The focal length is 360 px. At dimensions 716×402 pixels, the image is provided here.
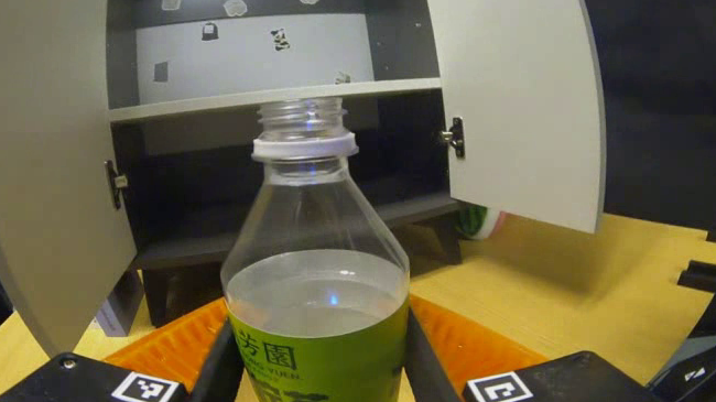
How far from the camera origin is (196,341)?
108 millimetres

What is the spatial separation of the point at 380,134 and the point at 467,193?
0.978 feet

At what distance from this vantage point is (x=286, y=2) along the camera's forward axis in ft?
1.992

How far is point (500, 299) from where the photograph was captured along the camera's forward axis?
0.453 meters

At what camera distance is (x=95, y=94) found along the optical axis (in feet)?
0.955

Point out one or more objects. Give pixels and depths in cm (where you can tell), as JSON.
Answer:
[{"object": "clear uncapped bottle", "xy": [317, 263]}, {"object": "wooden table", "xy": [578, 284], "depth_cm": 43.6}]

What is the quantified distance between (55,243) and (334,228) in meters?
0.240

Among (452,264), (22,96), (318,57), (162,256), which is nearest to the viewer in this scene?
(22,96)

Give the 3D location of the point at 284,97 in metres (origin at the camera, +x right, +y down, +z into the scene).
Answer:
(-0.090, -0.145, 0.411)

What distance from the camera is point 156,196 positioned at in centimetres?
59.3

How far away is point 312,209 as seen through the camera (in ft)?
0.358

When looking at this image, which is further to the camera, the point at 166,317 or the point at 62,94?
the point at 166,317

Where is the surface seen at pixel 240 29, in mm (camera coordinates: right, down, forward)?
(-229, -381, 588)

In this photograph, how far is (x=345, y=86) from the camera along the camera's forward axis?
0.437 meters

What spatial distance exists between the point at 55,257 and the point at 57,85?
16.4 cm

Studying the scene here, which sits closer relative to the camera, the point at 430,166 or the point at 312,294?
the point at 312,294

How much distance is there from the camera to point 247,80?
622 millimetres

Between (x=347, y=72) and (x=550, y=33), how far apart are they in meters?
0.486
